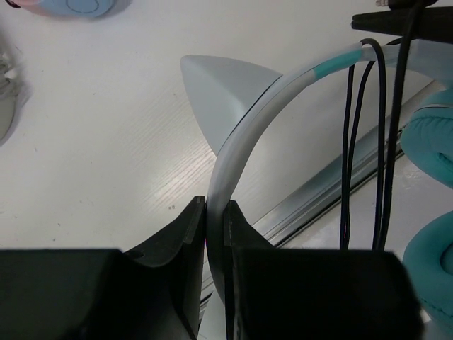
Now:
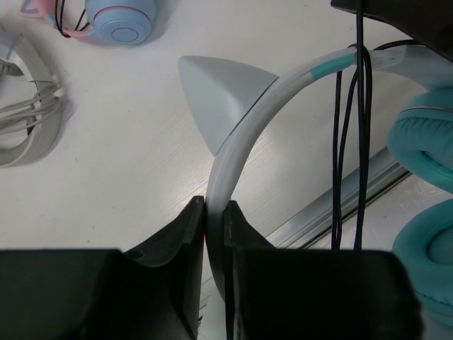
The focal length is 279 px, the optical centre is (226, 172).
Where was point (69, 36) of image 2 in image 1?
[19, 6]
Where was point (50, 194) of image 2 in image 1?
[8, 189]
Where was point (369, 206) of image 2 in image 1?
[355, 193]
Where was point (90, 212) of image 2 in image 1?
[55, 207]
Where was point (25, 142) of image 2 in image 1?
out of view
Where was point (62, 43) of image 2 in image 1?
[12, 16]
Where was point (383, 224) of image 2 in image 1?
[371, 211]
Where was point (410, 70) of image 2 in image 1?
moved
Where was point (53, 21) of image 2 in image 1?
out of view
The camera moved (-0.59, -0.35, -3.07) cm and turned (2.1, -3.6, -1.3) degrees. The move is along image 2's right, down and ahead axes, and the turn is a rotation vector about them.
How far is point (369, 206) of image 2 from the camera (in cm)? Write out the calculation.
In image 1: (355, 193)
Lens distortion: small
Without the rotation = (355, 193) rotated by (-2.1, 3.6, 1.3) degrees = (377, 207)
Disparity in x = 377 - 369 = 8 px, too small to triangulate
Depth by eye ≈ 34.0 cm
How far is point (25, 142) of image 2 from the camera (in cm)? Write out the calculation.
In image 1: out of view, so can't triangulate
Depth by eye ≈ 40.8 cm
